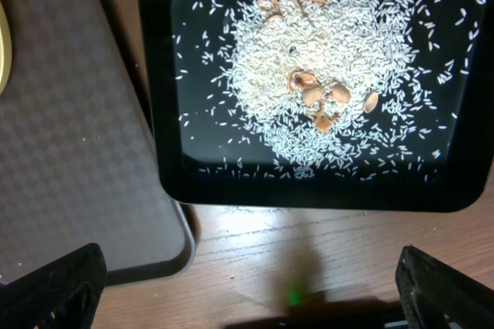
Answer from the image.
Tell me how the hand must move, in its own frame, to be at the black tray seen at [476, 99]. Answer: Right 18.8 cm, then up 1.9 cm, then forward 17.2 cm.
